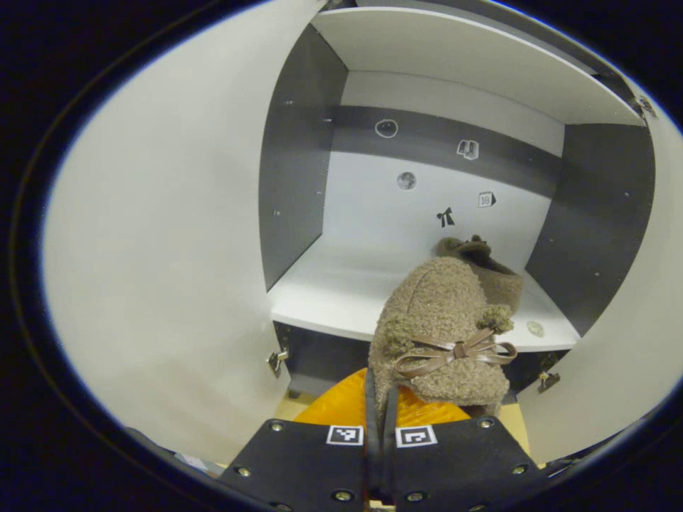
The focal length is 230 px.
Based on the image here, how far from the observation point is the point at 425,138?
15.84 inches

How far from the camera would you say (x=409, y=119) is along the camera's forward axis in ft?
1.268

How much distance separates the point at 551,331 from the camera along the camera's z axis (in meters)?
0.285

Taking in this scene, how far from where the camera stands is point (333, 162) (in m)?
0.466

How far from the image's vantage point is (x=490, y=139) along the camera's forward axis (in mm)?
367

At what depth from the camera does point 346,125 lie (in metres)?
0.419

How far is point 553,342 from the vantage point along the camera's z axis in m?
0.258

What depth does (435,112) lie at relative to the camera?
1.196 ft
